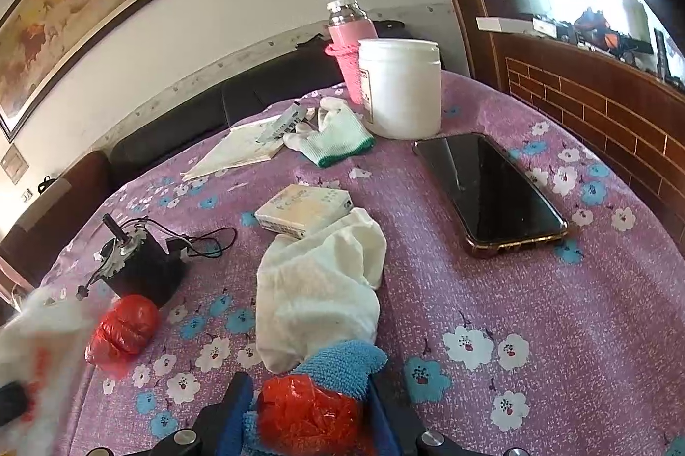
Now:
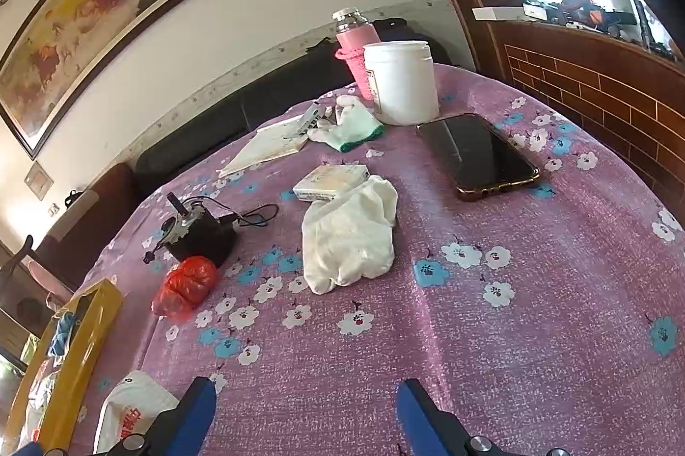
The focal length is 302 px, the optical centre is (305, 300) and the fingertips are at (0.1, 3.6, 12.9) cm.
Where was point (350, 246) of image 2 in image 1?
[320, 313]
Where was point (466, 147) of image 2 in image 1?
[475, 179]
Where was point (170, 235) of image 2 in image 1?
[107, 265]
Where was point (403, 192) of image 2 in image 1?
[395, 239]
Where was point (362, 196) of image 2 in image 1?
[338, 241]
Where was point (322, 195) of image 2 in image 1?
[290, 228]
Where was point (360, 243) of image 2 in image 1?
[333, 311]
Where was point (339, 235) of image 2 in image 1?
[306, 294]
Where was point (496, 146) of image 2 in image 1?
[517, 184]
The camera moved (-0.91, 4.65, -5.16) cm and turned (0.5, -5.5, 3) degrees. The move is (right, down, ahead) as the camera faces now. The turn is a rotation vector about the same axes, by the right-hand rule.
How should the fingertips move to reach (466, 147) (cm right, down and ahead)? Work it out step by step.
Same point in image 1: (475, 179)
Lens distortion: too large to triangulate
Estimated depth ≈ 22.6 cm
Right of the camera ≈ 15.0 cm
Down from the camera ≈ -14.3 cm
From the fingertips = (right, down, depth) - fingertips = (15.0, -14.3, 22.6) - (0.1, 3.6, 12.9) = (14.9, -17.9, 9.7) cm
Between the fingers? no
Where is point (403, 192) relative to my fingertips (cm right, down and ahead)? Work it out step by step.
Same point in image 1: (395, 239)
Lens distortion: too large to triangulate
Estimated depth ≈ 22.3 cm
Right of the camera ≈ 7.8 cm
Down from the camera ≈ -8.7 cm
From the fingertips = (right, down, depth) - fingertips = (7.8, -8.7, 22.3) - (0.1, 3.6, 12.9) = (7.7, -12.3, 9.4) cm
Between the fingers? no
